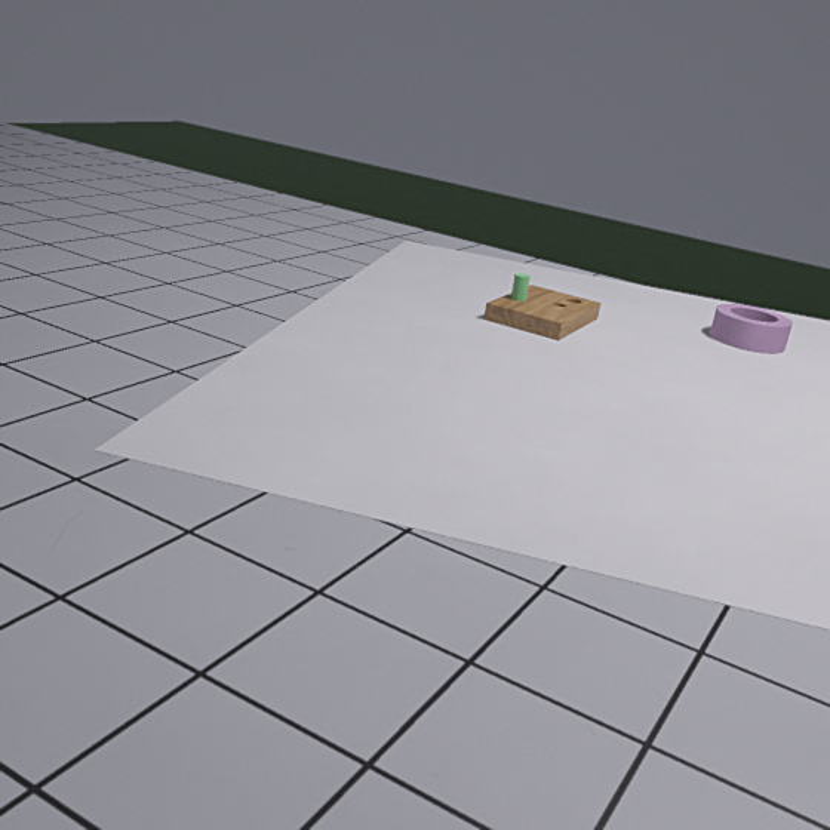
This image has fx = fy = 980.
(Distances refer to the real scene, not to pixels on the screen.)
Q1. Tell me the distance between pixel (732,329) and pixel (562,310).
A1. 117 mm.

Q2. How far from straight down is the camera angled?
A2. 68 degrees.

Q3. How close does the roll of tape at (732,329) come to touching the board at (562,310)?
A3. 78 mm.

